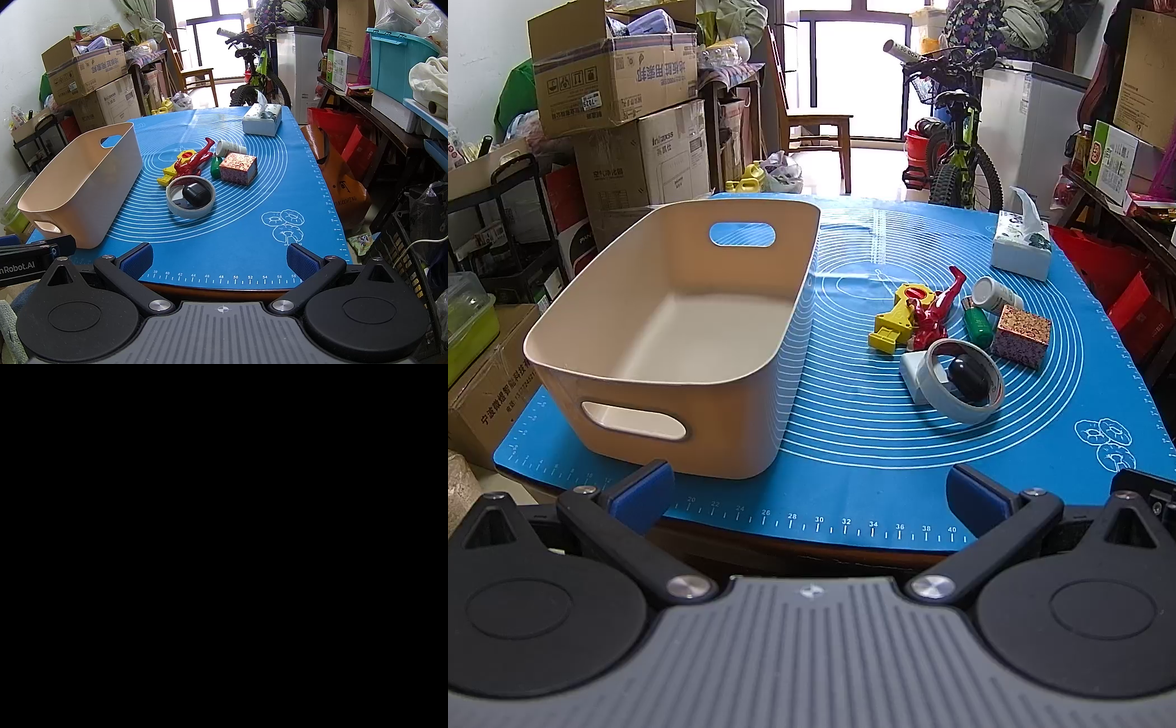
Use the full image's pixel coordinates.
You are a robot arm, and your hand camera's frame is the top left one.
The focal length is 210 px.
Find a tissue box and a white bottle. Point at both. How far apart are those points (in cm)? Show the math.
Tissue box: pixel (262, 119), depth ≈ 51.3 cm
White bottle: pixel (230, 147), depth ≈ 42.9 cm
Difference across the image ≈ 13.3 cm
Depth difference = 51.3 − 42.9 = 8.4 cm
Straight-line distance = √(difference across the image² + depth difference²) = √(13.3² + 8.4²) = 15.7 cm
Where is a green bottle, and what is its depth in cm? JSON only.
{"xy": [215, 169], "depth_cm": 41.3}
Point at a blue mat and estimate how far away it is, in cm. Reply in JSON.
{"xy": [238, 224], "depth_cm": 33.2}
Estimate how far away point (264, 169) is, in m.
0.431
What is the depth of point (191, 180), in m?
0.382
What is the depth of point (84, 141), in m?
0.457
